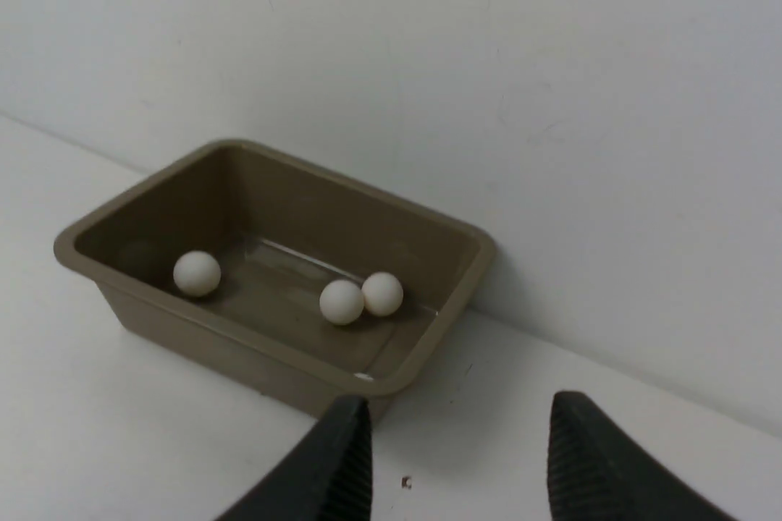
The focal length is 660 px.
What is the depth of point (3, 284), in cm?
59.9
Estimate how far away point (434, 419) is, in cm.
55.6
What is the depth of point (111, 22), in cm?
66.0
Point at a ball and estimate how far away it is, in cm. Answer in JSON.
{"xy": [197, 270], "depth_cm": 59.7}
